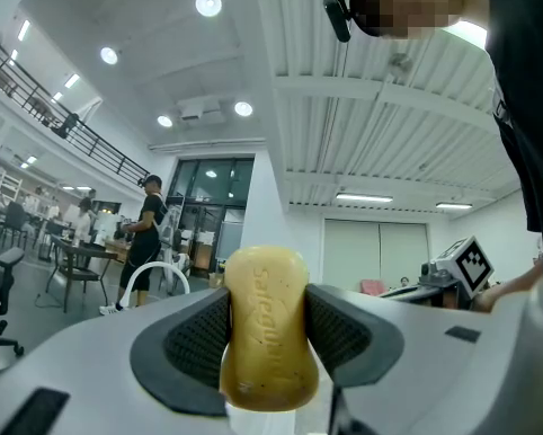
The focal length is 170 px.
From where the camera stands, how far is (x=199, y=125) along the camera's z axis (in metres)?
5.426

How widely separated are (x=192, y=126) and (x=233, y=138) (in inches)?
71.92

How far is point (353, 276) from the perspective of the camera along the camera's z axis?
14.641 ft

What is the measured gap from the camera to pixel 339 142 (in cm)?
225.7

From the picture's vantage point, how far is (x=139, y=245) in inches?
58.65

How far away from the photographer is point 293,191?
4.197 meters

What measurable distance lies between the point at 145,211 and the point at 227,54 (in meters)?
4.670

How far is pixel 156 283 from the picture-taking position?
3126 millimetres

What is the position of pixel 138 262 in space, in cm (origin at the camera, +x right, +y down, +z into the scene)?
(-136.0, 48.1, 145.3)

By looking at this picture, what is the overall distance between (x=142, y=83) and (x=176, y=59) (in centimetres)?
178.3

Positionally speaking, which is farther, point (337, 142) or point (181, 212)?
point (181, 212)

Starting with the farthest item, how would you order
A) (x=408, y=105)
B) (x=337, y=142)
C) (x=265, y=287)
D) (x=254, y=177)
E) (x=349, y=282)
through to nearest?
1. (x=254, y=177)
2. (x=349, y=282)
3. (x=337, y=142)
4. (x=408, y=105)
5. (x=265, y=287)

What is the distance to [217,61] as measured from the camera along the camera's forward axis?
350.9cm

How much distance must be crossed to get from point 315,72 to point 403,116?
1.241 meters

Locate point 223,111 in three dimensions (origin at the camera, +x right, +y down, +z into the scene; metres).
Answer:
(-1.624, -3.627, 5.028)

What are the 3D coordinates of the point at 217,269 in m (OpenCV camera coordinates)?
(-1.655, 1.655, 5.081)

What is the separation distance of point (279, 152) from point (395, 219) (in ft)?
14.641

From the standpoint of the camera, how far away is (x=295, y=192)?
166.34 inches

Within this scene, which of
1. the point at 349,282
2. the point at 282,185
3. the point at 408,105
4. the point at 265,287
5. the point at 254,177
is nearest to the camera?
the point at 265,287

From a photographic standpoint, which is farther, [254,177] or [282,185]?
[254,177]

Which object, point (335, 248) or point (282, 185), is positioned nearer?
point (282, 185)

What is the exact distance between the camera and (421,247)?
14.505 feet

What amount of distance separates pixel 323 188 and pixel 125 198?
23.698 ft
